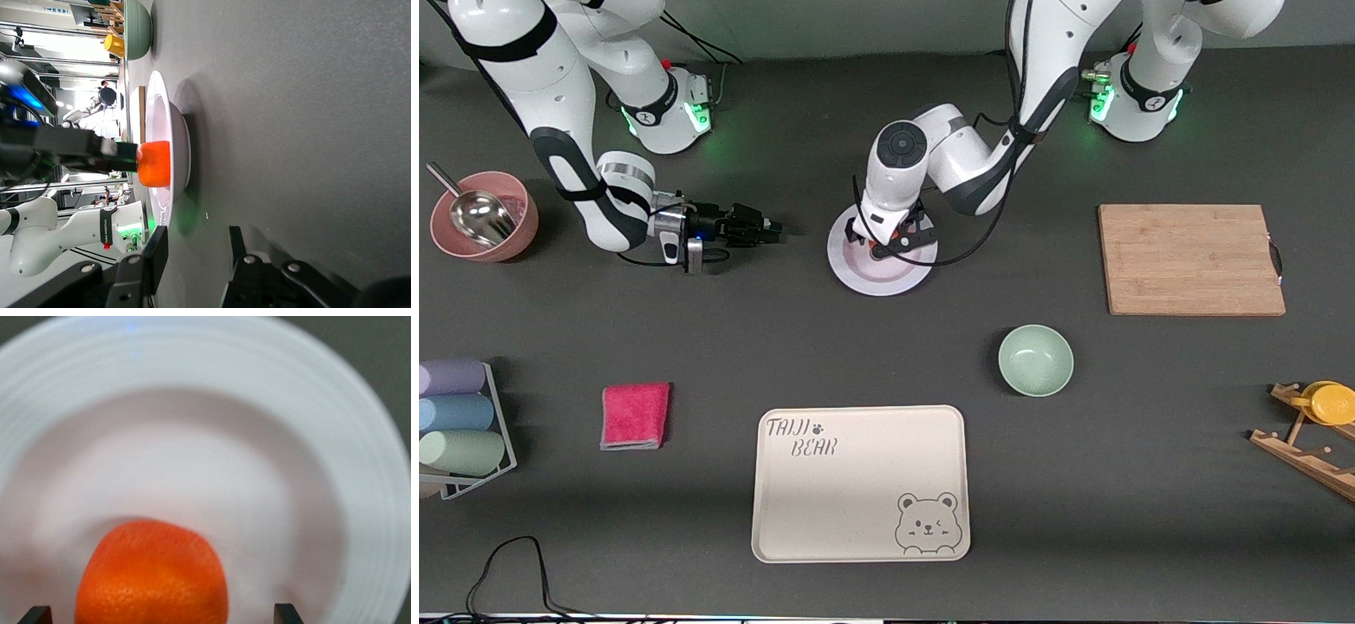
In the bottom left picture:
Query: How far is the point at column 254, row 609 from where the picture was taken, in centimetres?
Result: about 19.3 centimetres
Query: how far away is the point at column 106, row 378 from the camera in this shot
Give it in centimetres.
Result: about 14.6 centimetres
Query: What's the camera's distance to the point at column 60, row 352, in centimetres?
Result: about 13.8 centimetres
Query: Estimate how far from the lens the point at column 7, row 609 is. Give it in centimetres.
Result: about 16.9 centimetres
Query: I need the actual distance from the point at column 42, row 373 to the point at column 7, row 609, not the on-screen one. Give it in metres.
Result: about 0.110 metres
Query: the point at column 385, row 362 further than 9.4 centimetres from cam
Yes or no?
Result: yes
